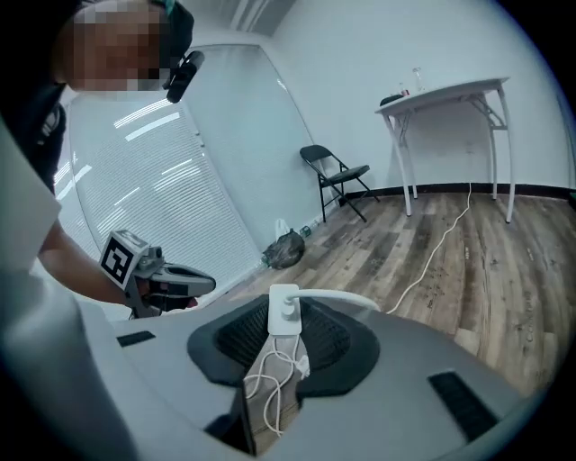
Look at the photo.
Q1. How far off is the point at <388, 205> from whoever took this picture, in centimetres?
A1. Its depth is about 111.7 cm.

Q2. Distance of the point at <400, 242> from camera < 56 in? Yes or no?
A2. yes

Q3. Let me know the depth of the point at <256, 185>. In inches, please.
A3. 44.4 in or so.

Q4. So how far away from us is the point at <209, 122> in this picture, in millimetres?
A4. About 861 mm.

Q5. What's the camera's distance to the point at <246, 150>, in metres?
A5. The depth is 1.052 m.

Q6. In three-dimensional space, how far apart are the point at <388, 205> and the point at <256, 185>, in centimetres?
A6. roughly 124.6 cm

